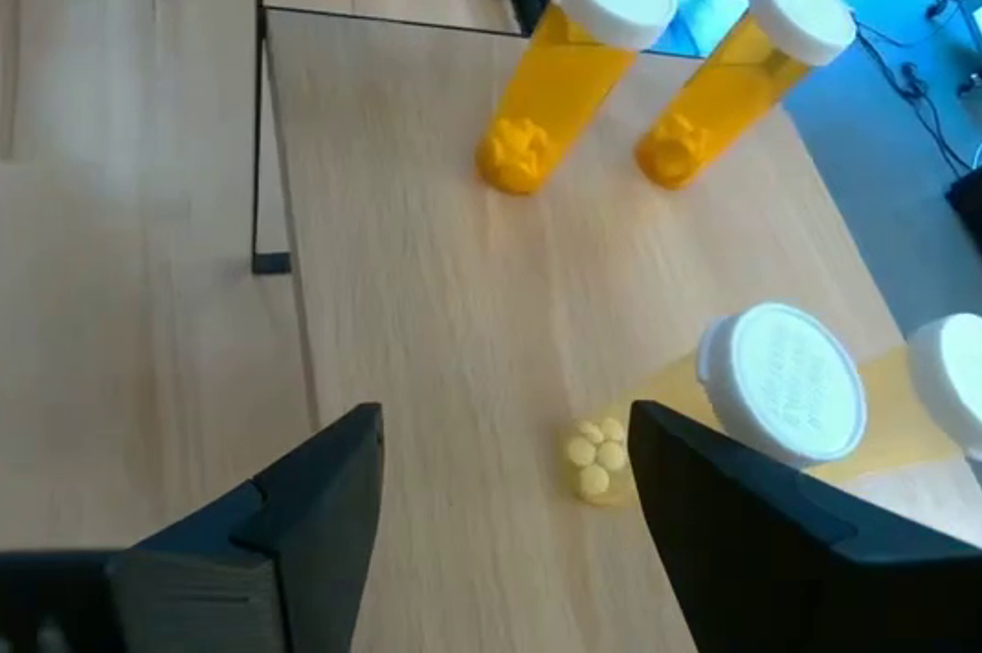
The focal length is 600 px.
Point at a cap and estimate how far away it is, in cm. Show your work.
Pixel: (971, 369)
Opposite edges: (971, 314), (971, 455)
Apparent size = 455 − 314 = 141 px
Actual size ≈ 2.6 cm
Depth = focal length × actual size / apparent size = 600 × 2.6 / 141 = 11.1 cm
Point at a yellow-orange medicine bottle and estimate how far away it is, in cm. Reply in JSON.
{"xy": [597, 26], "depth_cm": 12.1}
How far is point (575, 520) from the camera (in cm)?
14.0
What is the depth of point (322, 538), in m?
0.071
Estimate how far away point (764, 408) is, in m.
0.087
